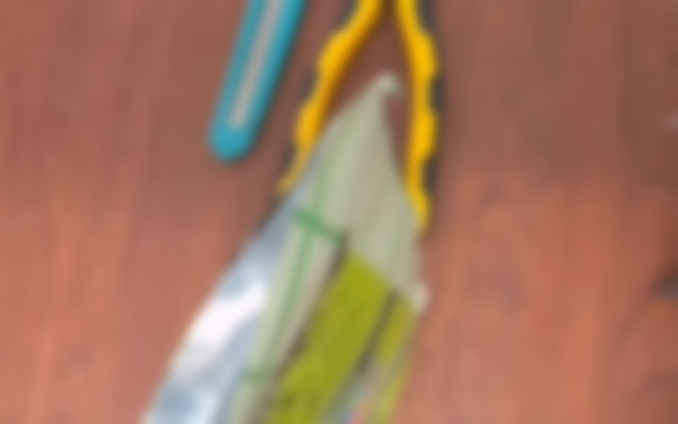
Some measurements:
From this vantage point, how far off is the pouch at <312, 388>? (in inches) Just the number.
4.6
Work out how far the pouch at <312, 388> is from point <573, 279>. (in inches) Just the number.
8.0
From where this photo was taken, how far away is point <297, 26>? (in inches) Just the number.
13.2
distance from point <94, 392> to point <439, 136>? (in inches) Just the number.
8.7
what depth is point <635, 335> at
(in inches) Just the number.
11.2
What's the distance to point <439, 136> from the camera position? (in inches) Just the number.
12.3
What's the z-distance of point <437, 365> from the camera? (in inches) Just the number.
11.4
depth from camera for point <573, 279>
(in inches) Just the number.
11.5
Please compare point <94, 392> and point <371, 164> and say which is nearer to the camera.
point <371, 164>
